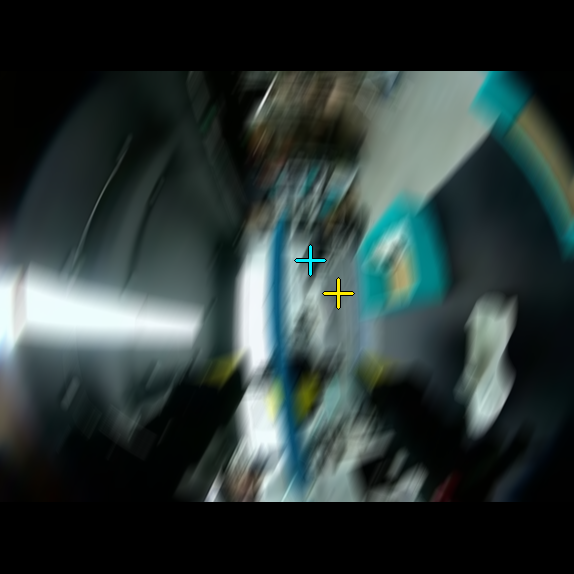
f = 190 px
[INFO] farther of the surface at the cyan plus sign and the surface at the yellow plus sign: the surface at the cyan plus sign
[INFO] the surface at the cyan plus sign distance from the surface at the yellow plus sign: 2.47 m
